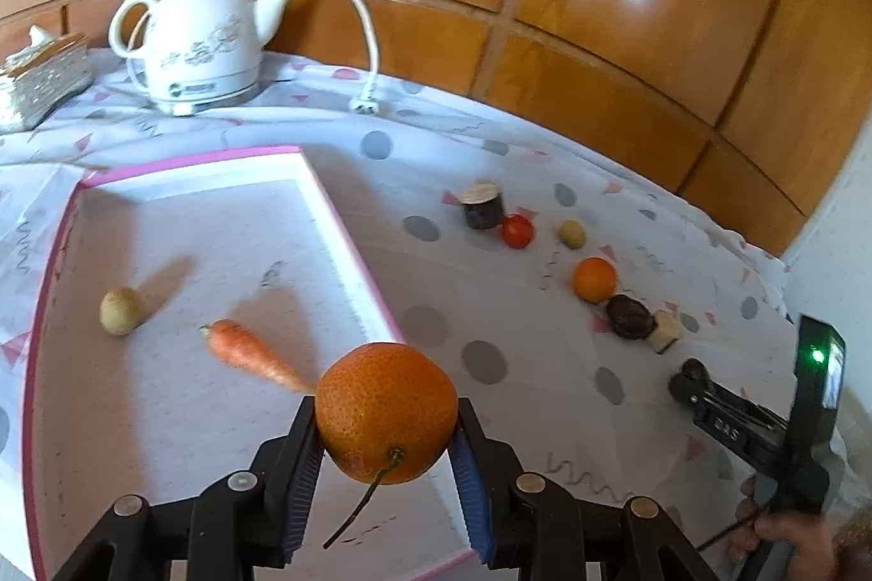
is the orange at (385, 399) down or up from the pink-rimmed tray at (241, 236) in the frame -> down
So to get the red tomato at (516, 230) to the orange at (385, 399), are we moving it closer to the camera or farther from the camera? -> closer
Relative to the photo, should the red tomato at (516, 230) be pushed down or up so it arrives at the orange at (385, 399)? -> down
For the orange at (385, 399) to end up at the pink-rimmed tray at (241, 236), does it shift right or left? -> left
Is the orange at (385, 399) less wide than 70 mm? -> yes
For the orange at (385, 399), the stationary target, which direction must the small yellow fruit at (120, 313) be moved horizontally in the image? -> right
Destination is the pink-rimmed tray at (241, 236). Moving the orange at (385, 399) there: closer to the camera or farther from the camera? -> farther
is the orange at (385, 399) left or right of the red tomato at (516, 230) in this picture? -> left
